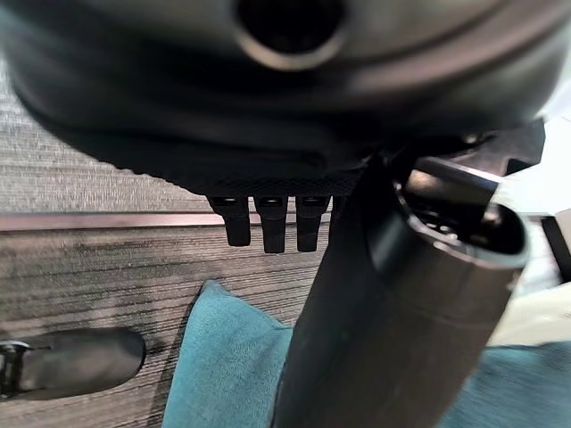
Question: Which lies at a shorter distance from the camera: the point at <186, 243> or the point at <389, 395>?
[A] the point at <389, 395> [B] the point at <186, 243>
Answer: [A]

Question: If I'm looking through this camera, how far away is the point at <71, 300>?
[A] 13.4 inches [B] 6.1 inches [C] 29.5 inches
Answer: [A]

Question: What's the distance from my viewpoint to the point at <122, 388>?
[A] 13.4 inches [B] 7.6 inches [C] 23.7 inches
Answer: [A]

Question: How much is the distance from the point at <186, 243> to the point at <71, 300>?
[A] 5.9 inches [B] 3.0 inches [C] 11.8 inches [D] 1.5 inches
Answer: [A]

